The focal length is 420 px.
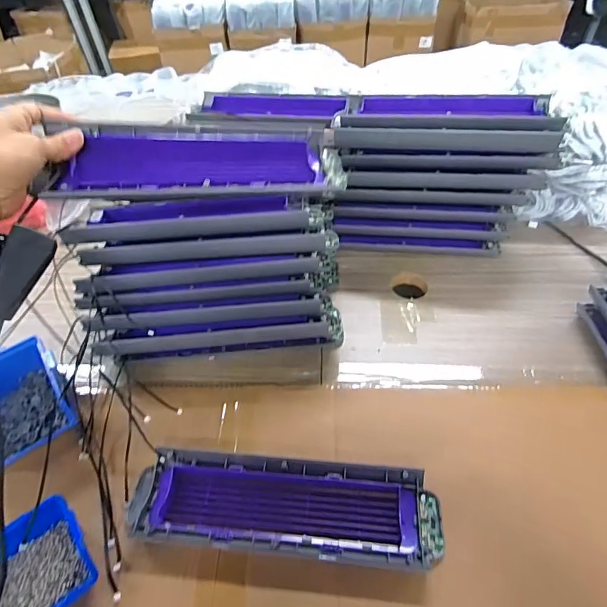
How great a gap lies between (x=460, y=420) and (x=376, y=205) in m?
0.314

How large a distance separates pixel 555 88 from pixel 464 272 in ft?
1.051

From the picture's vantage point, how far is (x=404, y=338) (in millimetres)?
544

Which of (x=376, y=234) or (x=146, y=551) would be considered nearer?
(x=146, y=551)

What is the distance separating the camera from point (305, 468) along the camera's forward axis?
1.355ft

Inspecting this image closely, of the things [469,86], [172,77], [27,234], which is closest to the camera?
[27,234]

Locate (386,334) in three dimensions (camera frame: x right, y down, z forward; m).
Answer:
(0.110, 0.041, 0.552)

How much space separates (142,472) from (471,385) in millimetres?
378

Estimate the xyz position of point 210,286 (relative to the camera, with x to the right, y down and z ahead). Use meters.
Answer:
(-0.110, -0.020, 0.492)

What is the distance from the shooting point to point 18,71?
2.058 meters

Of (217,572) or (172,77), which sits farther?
(172,77)

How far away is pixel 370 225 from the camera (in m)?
0.620

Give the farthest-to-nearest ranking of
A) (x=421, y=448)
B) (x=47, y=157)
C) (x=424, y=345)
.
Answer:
(x=424, y=345) > (x=421, y=448) > (x=47, y=157)

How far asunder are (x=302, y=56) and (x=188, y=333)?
653mm

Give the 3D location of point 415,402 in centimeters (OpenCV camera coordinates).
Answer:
(12.9, 11.5, 48.2)

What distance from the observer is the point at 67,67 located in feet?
7.421

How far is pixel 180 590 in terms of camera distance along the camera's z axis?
37.0 centimetres

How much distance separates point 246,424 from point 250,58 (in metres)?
0.760

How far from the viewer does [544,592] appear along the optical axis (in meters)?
0.370

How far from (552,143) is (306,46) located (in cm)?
54.2

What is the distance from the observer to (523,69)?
2.199 ft

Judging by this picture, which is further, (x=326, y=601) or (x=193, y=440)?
(x=193, y=440)

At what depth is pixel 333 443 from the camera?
0.453 m
